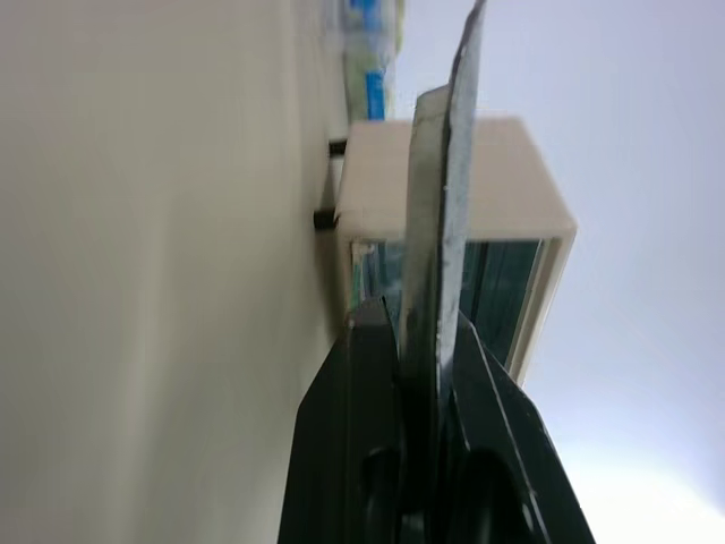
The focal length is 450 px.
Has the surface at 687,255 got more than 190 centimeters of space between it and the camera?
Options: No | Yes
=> No
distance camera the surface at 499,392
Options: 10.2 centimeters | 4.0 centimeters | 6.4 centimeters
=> 6.4 centimeters
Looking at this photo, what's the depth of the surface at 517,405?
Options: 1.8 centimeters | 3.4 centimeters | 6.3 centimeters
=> 6.3 centimeters
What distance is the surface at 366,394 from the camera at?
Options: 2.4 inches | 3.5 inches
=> 2.4 inches
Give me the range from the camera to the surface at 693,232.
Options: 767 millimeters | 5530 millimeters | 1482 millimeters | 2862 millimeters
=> 767 millimeters
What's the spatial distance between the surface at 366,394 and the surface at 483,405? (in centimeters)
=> 1.6 centimeters.
